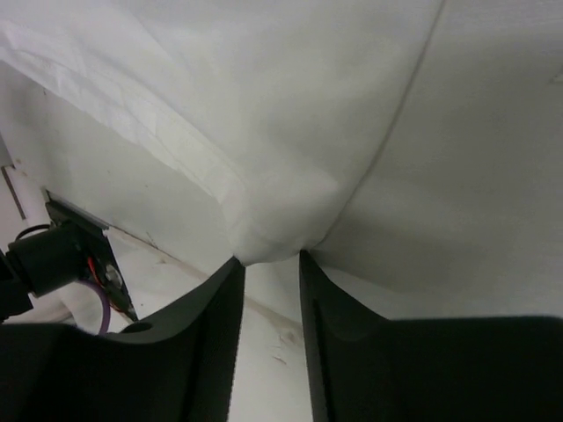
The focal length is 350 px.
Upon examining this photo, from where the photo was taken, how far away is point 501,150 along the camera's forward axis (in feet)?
0.284

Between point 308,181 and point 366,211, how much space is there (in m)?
0.025

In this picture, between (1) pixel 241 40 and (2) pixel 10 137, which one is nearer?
(1) pixel 241 40

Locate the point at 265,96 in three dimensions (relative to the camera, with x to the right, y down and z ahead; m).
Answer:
(-0.007, -0.045, 0.132)

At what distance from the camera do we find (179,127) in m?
0.180

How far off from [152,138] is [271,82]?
0.326ft

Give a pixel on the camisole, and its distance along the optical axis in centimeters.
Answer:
(290, 133), 13.1 centimeters

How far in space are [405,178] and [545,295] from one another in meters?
0.049

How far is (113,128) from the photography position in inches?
8.91

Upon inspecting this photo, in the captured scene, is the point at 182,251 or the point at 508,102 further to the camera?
the point at 182,251

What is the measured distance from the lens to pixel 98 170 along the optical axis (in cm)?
28.6

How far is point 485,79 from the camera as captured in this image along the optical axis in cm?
8.3

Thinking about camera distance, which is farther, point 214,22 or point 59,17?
point 59,17

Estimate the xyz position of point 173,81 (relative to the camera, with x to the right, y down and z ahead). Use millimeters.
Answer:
(-54, -66, 170)

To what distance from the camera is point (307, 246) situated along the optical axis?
0.145 m

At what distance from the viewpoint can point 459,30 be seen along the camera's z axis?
8.3cm

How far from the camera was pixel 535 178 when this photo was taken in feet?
0.276

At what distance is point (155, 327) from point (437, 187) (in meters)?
0.084
